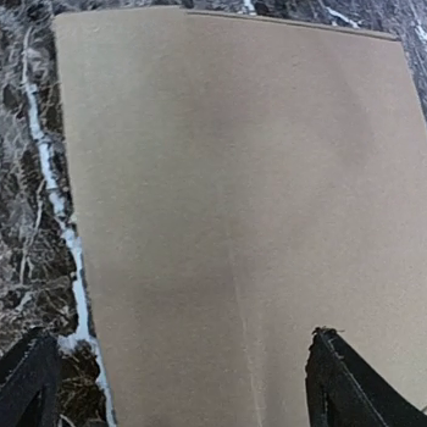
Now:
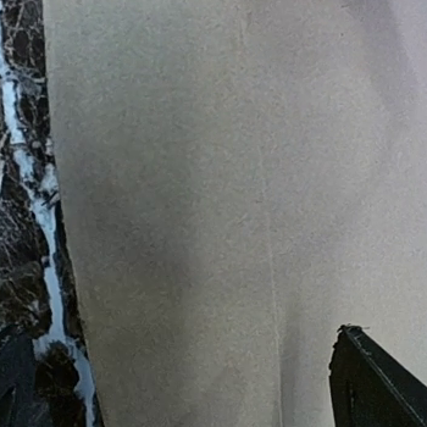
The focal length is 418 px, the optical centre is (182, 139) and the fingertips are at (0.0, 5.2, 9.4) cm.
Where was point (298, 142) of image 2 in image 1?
[252, 174]
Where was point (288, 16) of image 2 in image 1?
[242, 80]
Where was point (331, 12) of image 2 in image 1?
[283, 72]
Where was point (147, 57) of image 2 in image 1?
[132, 120]
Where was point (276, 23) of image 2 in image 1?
[230, 87]
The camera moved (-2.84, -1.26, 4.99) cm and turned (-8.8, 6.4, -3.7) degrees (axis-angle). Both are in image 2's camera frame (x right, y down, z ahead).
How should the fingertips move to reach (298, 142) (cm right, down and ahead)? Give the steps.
In image 1: (252, 174)
Lens distortion: small
Corrected for the turn = (252, 174) rotated by (8.8, -6.4, 3.7) degrees = (204, 113)
Parallax in x = 204 − 298 = -94 px
Pixels from centre = 204 − 182 = 22 px
Depth = (focal length × move right − pixels from centre × move ahead) ÷ parallax = (418 × (-2.84) − 22 × 4.99) ÷ (-94) = (-1187.12 − 109.78) ÷ (-94) = -1296.9 ÷ (-94) = 13.8 cm
Right of the camera = (x − centre x) × depth ÷ focal length = (298 − 182) × 13.8 ÷ 418 = 3.8 cm
Down from the camera = (y − centre y) × depth ÷ focal length = (142 − 139) × 13.8 ÷ 418 = 0.1 cm
From the fingertips = (right, down, depth) − fingertips = (3.8, 0.1, 13.8) − (0.0, 5.2, 9.4) = (3.8, -5.1, 4.4) cm
Is that point where the fingertips would close? no
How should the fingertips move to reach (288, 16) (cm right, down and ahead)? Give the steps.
In image 1: (242, 80)
Lens distortion: large, but it has little effect on this depth
Corrected for the turn = (242, 80) rotated by (8.8, -6.4, 3.7) degrees = (202, 16)
Parallax in x = 202 − 288 = -86 px
Pixels from centre = 202 − 182 = 20 px
Depth = (focal length × move right − pixels from centre × move ahead) ÷ parallax = (418 × (-2.84) − 20 × 4.99) ÷ (-86) = (-1187.12 − 99.8) ÷ (-86) = -1286.92 ÷ (-86) = 15.0 cm
Right of the camera ≈ 4.0 cm
Down from the camera ≈ -4.7 cm
From the fingertips = (right, down, depth) − fingertips = (4.0, -4.7, 15.0) − (0.0, 5.2, 9.4) = (4.0, -9.9, 5.6) cm
Is that point where the fingertips would close? no
